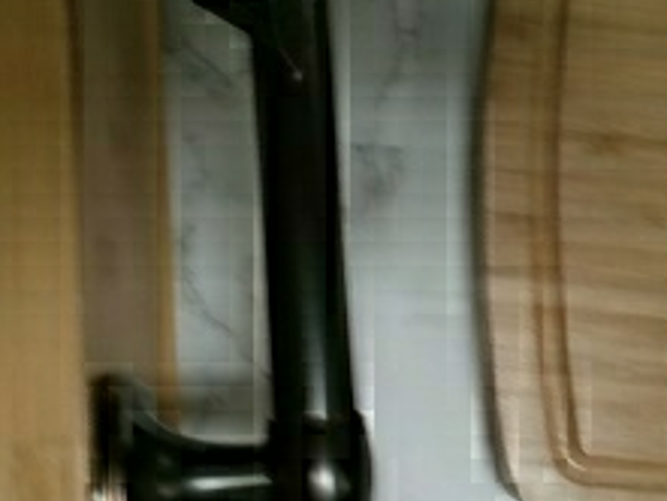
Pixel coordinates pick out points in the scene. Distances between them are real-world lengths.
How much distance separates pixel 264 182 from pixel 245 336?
94 mm

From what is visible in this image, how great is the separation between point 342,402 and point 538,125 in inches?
5.21

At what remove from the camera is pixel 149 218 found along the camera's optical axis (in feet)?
0.921

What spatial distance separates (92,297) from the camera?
20.0 centimetres

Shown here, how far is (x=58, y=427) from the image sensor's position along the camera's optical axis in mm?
185

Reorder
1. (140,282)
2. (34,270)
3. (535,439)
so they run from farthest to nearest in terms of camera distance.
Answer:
(535,439) → (140,282) → (34,270)

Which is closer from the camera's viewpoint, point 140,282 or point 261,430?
point 140,282

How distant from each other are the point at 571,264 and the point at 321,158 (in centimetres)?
11.1

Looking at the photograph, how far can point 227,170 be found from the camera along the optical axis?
32.3 centimetres

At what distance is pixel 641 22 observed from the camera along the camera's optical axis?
1.026 ft

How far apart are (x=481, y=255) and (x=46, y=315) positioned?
0.162m

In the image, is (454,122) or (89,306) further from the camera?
(454,122)

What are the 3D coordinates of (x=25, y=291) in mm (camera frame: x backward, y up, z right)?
(-188, -8, -61)

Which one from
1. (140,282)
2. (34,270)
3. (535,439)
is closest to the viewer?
(34,270)

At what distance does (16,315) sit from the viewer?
18.7cm

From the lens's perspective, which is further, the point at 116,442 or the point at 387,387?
the point at 387,387

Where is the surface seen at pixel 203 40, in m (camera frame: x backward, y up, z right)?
(-0.327, 0.073, -0.045)

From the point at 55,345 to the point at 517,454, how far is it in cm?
16.6

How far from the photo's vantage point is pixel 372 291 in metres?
0.319

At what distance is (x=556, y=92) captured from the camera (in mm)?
311

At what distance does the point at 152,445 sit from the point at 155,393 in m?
0.058

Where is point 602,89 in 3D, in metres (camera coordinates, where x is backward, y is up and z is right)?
(-0.311, 0.054, 0.090)

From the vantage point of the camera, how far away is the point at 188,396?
0.315 meters
